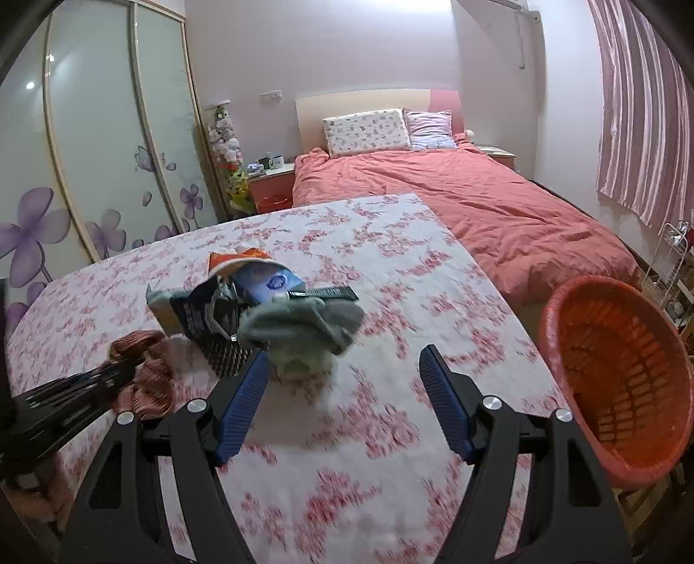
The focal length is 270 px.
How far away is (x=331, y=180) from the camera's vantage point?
4.721 feet

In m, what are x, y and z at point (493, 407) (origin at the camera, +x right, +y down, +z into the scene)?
(0.045, 0.038, 0.066)

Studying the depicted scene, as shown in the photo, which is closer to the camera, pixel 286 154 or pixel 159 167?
pixel 159 167

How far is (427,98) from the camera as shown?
6.057 feet

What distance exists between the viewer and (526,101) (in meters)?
1.85

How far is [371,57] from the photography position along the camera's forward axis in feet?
5.45

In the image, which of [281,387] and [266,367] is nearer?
[266,367]

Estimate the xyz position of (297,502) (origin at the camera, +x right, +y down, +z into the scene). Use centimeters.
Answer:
(-2.9, 13.0, 11.9)

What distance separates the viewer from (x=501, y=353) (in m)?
0.18

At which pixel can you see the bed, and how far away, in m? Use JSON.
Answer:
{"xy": [477, 199], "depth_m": 1.078}

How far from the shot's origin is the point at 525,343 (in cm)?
18.6

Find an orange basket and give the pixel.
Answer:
(650, 460)

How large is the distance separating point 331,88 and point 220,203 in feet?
4.68

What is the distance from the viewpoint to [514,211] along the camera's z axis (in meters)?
0.95

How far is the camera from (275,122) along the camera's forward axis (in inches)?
76.70

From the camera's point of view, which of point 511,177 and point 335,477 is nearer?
point 335,477

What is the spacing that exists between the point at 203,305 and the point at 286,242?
0.18 m

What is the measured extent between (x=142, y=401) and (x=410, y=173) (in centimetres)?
157.4

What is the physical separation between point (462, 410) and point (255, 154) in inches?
97.96
